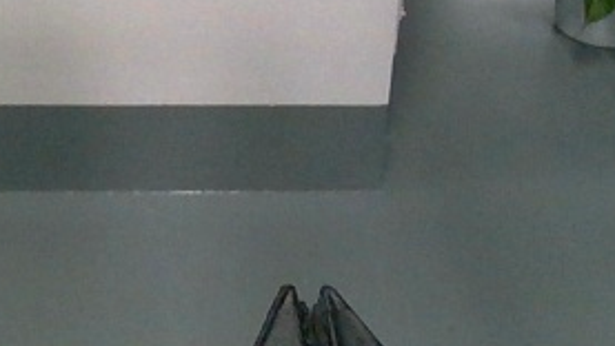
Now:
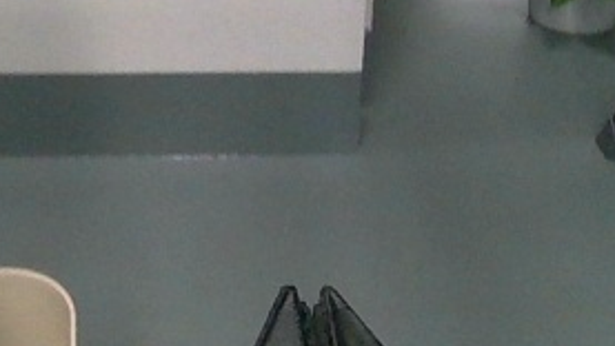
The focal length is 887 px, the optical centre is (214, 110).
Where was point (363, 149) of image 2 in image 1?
[386, 184]
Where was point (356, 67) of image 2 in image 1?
[382, 100]
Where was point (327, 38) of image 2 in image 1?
[352, 69]
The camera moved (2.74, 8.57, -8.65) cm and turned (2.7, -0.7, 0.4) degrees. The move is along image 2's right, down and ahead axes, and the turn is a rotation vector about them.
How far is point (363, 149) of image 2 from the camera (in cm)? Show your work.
Same point in image 1: (386, 184)
Lens distortion: small
With the camera's turn undone = (386, 184) rotated by (-2.7, 0.7, -0.4) degrees = (399, 225)
Parallax in y = 225 - 149 = 76 px
Pixels from centre = 225 - 110 = 115 px
Depth = (focal length * move down - pixels from centre * move ahead) / parallax = (887 * 8.57 - 115 * (-8.65)) / 76 = (7601.59 - (-994.75)) / 76 = 8596.34 / 76 = 113.1 cm
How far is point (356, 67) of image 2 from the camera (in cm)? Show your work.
Same point in image 1: (382, 100)
Lens distortion: small
With the camera's turn undone = (382, 100) rotated by (-2.7, 0.7, -0.4) degrees = (393, 141)
Parallax in y = 141 - 67 = 74 px
Pixels from centre = 141 - 110 = 31 px
Depth = (focal length * move down - pixels from centre * move ahead) / parallax = (887 * 8.57 - 31 * (-8.65)) / 74 = (7601.59 - (-268.15)) / 74 = 7869.74 / 74 = 106.3 cm
